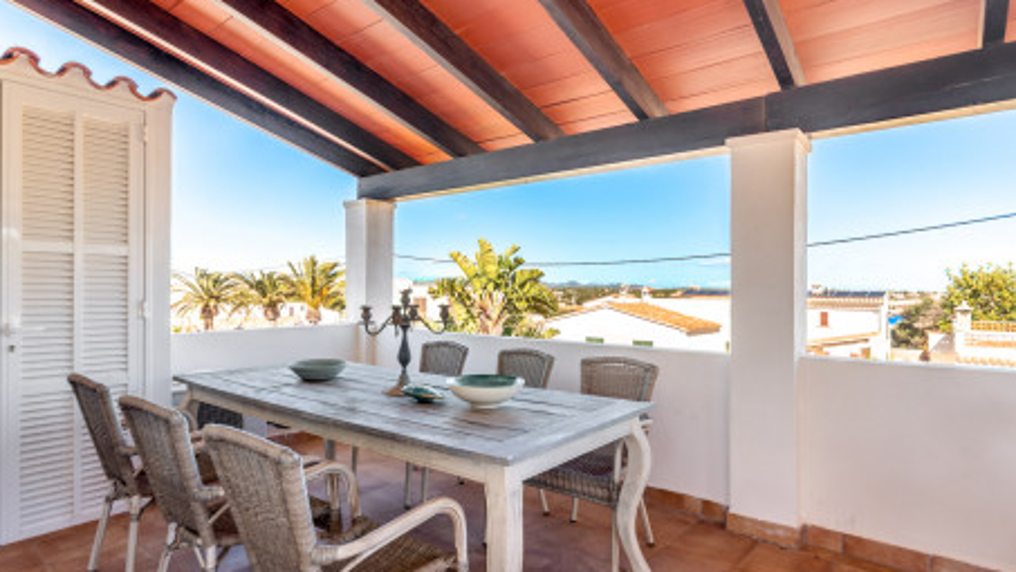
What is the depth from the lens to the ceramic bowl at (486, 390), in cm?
216.7
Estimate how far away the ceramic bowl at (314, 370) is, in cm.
276.8
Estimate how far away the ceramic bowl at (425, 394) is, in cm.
236.2
